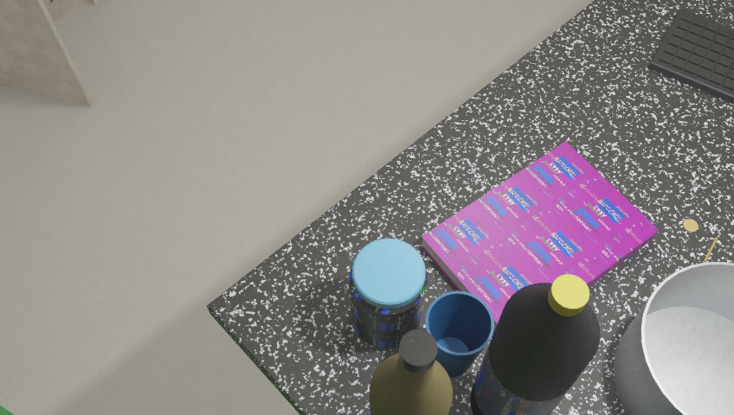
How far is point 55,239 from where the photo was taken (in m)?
1.91

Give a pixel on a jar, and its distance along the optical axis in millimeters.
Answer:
(387, 291), 804 millimeters

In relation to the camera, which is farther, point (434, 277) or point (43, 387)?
point (43, 387)

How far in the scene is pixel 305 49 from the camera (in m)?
2.23

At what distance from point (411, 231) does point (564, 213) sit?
0.647 ft

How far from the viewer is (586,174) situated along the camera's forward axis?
3.300ft

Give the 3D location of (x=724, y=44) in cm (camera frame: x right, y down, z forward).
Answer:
(53.4, -24.3, 113.6)

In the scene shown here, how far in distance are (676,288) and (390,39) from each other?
1.51 metres

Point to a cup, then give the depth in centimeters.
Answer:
(459, 329), 89.4 centimeters

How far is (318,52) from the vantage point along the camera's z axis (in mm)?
2220

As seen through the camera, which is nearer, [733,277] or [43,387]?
[733,277]

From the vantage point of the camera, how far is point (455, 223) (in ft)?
3.18

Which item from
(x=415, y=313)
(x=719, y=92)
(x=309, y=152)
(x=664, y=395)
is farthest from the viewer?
(x=309, y=152)

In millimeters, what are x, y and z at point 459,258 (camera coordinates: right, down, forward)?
(114, 63, 943)

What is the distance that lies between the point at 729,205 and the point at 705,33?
292 mm

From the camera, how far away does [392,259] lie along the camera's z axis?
0.82 m

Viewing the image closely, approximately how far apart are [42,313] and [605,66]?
4.557 feet

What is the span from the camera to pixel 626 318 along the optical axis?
93.0cm

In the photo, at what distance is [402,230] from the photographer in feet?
3.25
